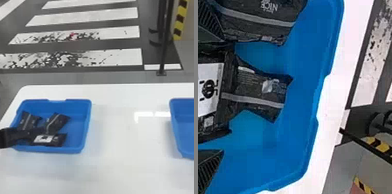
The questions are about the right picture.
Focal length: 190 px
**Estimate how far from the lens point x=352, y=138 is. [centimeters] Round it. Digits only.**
171

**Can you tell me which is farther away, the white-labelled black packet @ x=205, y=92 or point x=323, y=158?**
point x=323, y=158

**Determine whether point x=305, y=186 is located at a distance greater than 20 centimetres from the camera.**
Yes

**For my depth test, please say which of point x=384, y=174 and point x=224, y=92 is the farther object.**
point x=384, y=174

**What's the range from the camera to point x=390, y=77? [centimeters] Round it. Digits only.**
224

